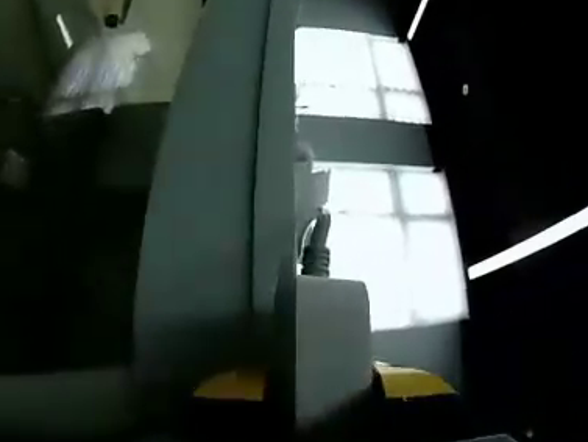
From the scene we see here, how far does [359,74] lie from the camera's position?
3.885m

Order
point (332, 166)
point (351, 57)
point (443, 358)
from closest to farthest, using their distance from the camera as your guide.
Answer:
point (443, 358) < point (332, 166) < point (351, 57)

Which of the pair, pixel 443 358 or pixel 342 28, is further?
pixel 342 28

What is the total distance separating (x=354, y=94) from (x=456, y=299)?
8.543 ft

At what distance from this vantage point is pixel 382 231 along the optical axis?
3.055 metres

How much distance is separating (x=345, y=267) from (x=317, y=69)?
2533 millimetres

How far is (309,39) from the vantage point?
408.1cm

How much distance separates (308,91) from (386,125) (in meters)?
1.009

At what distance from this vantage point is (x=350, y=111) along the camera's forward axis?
3.616m

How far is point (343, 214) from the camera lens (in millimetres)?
3100

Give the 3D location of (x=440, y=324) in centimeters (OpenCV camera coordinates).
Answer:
(135.3, 96.9, 273.1)

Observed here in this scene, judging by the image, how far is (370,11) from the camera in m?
4.358

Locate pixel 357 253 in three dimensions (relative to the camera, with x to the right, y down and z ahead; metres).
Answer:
(0.583, 0.301, 2.949)

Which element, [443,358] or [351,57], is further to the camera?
[351,57]

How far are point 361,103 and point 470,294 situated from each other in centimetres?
248.0

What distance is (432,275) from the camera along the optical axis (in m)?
2.902

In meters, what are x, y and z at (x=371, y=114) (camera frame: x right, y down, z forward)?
(0.906, -1.245, 3.627)

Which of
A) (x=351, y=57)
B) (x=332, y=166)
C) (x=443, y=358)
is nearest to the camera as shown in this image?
(x=443, y=358)

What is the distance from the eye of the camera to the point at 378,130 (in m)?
3.481

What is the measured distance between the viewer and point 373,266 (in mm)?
2913

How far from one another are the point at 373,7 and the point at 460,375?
5292 mm

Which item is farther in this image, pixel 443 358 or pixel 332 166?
pixel 332 166

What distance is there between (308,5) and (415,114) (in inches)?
96.80
